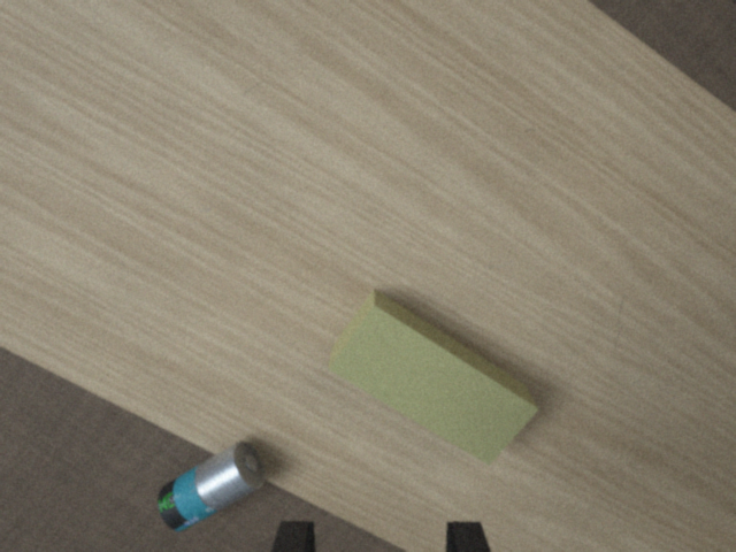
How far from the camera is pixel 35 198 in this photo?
0.771 ft

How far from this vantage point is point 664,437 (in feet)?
0.89

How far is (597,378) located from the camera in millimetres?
262

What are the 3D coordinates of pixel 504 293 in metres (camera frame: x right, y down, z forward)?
(0.067, 0.009, 0.248)

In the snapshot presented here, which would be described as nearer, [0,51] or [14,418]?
[0,51]

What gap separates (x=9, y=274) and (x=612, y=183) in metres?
0.29

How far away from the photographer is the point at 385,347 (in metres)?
0.23

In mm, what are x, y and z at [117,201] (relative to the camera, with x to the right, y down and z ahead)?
(-117, -35, 235)

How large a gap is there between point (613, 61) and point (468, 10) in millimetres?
66

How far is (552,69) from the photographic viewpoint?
21.8 centimetres

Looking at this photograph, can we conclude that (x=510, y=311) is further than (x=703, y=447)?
No

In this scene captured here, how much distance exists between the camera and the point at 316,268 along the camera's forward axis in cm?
24.5

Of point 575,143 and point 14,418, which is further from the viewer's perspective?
point 14,418

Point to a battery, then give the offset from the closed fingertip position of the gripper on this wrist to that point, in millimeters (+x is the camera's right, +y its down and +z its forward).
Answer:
[211,487], offset (-82, 33, 117)

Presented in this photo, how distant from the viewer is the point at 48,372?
262 mm

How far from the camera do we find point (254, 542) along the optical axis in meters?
0.29

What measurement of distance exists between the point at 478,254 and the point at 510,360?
5.9cm

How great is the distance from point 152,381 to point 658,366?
0.26m
